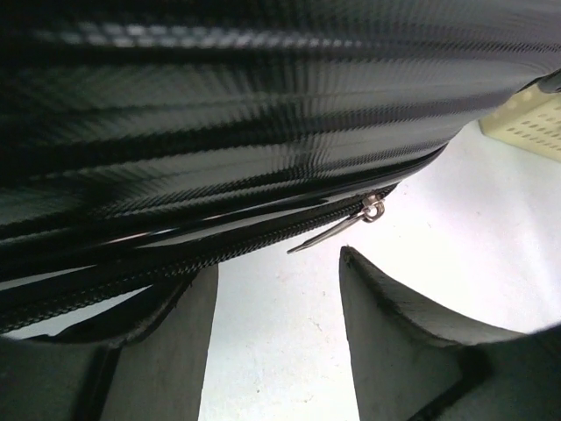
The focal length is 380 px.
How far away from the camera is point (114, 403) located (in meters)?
0.060

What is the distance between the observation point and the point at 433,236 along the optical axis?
0.308 m

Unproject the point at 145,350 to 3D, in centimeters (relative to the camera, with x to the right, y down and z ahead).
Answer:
(-2.5, 2.6, 7.0)

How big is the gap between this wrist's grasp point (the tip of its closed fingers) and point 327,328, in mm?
102

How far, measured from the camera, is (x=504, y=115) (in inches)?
15.16

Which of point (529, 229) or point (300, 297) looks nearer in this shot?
point (300, 297)

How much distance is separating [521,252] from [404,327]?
1.187 ft

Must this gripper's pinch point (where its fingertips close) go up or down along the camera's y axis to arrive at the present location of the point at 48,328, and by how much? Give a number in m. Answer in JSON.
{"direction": "down", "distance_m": 0.033}

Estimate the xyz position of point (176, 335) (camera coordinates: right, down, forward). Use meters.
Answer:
(-0.025, 0.030, 0.090)

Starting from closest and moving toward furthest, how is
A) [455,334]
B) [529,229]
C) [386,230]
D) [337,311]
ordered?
[455,334] → [337,311] → [386,230] → [529,229]

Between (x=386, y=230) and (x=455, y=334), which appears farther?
(x=386, y=230)

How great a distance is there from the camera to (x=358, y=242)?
267mm

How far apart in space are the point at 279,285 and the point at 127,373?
0.165 metres

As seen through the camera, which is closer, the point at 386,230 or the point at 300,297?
the point at 300,297

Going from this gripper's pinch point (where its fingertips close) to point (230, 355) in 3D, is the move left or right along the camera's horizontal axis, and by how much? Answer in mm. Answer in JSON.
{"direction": "left", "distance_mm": 26}

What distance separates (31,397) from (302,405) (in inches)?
7.42

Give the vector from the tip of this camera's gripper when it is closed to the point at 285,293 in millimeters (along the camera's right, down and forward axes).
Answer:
(4, 31, 75)

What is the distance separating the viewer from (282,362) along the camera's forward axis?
20.9cm

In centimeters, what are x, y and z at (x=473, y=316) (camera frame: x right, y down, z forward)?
(15.6, 8.5, 30.0)

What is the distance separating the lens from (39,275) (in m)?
0.080

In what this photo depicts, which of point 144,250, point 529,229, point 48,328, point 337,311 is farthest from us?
point 529,229

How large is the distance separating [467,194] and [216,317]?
0.890ft

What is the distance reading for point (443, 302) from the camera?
0.946ft

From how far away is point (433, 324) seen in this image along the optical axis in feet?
0.247

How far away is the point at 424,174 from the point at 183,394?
0.292 metres

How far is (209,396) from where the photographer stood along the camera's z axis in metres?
0.185

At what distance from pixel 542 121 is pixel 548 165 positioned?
120mm
